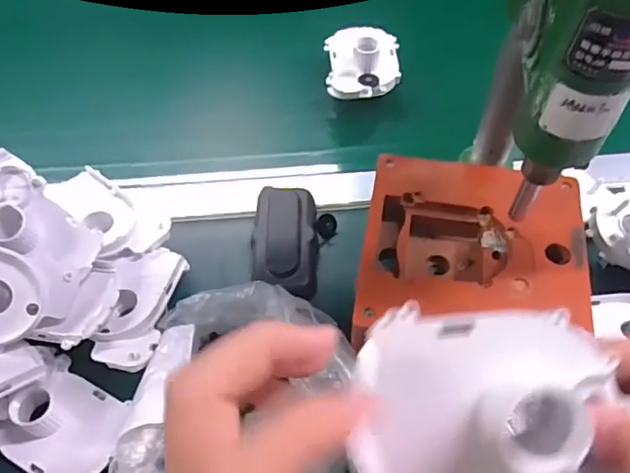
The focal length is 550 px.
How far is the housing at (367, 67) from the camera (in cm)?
53.0
